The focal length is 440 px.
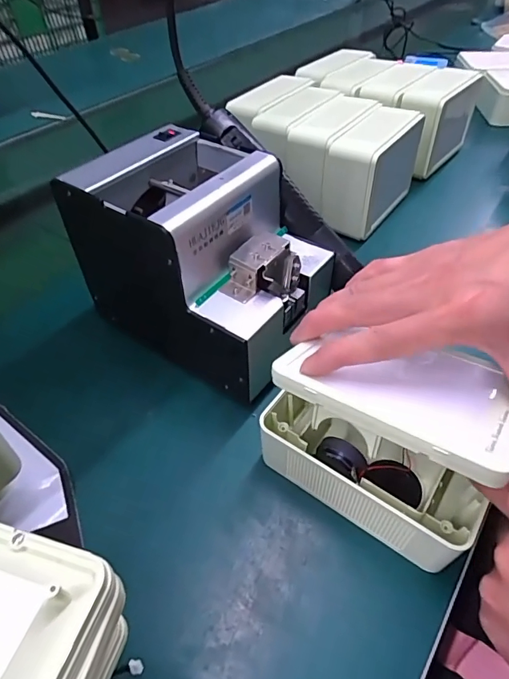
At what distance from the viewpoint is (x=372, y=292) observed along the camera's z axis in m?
0.27

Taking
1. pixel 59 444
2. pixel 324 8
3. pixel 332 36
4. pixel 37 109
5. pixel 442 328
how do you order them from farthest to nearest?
pixel 324 8 → pixel 332 36 → pixel 37 109 → pixel 59 444 → pixel 442 328

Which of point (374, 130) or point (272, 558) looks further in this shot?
point (374, 130)

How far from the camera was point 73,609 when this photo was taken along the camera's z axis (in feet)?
0.46

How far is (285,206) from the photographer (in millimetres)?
381

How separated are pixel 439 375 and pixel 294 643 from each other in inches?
6.98

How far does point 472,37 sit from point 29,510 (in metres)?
1.34

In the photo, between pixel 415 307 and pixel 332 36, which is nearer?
pixel 415 307

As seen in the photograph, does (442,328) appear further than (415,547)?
No

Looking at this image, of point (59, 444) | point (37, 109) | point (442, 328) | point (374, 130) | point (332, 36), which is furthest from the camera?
point (332, 36)

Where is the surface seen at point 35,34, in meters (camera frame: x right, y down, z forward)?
(-0.823, -1.144, 1.646)

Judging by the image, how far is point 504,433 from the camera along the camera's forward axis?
0.22m

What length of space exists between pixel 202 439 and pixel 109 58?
1125 mm

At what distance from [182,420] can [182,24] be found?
67.70 inches

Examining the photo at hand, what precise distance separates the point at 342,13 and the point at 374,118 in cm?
117.7

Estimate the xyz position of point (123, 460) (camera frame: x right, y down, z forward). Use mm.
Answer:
(-97, 89, 325)

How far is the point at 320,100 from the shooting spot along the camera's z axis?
535mm

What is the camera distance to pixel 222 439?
0.33 meters

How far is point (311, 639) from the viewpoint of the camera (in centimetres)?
25.2

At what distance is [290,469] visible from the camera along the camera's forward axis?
0.32m

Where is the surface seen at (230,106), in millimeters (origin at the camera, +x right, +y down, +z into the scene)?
(-30, -283, 534)

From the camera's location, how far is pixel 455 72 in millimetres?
591

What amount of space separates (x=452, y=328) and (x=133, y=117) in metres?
0.86
